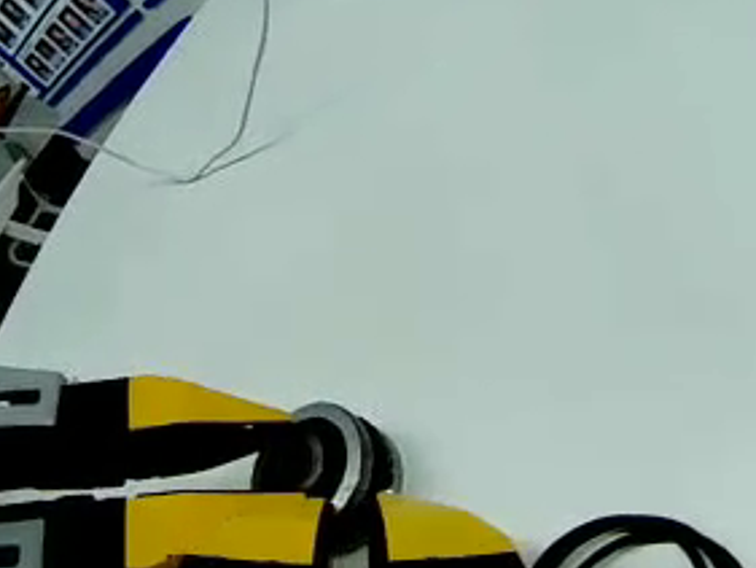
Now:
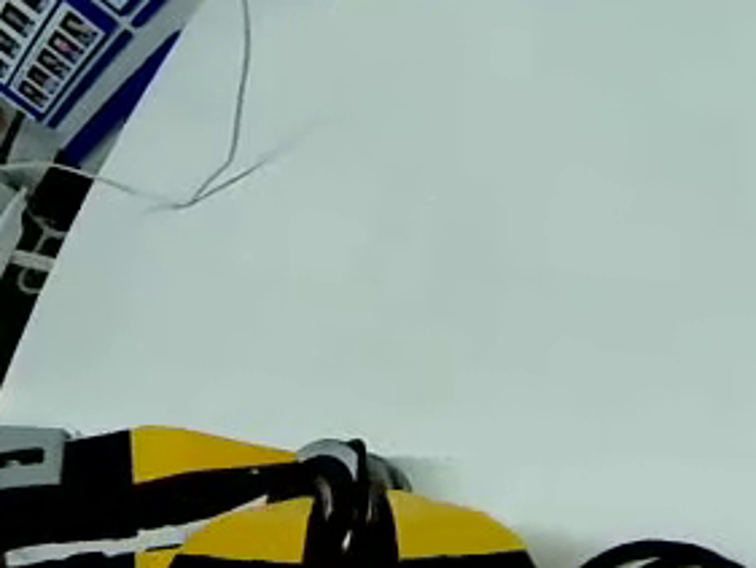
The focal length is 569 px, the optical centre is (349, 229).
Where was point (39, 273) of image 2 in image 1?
[31, 246]
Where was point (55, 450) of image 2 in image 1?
[51, 393]
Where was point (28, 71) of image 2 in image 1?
[36, 44]
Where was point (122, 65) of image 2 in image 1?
[130, 46]
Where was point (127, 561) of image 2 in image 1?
[118, 505]
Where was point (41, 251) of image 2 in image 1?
[35, 224]
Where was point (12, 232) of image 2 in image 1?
[7, 203]
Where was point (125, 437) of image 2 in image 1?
[122, 384]
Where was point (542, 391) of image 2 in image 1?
[529, 368]
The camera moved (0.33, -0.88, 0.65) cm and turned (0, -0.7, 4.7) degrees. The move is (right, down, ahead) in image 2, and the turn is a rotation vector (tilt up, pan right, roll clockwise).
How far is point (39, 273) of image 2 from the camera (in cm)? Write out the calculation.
Same point in image 1: (31, 246)
Lens distortion: too large to triangulate
Depth ≈ 196.2 cm
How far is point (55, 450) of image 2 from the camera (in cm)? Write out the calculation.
Same point in image 1: (51, 393)
Lens distortion: too large to triangulate
Depth ≈ 14.1 cm
